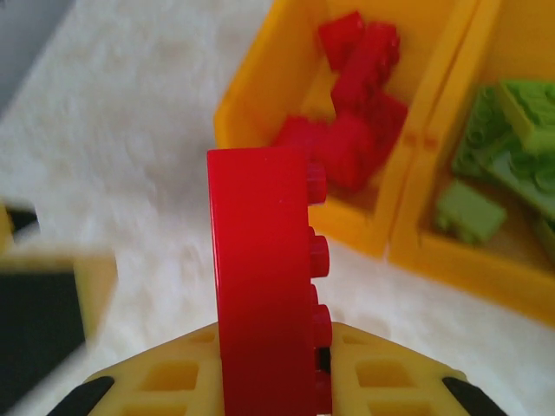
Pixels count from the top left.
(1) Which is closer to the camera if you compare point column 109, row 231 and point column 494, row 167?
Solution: point column 494, row 167
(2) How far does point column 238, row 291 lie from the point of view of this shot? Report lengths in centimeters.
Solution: 6.5
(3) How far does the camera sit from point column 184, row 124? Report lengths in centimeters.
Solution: 32.7
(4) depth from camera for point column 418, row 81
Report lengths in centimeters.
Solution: 25.1
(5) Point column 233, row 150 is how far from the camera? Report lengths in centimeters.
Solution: 6.4
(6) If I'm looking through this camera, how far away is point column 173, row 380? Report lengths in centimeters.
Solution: 6.9
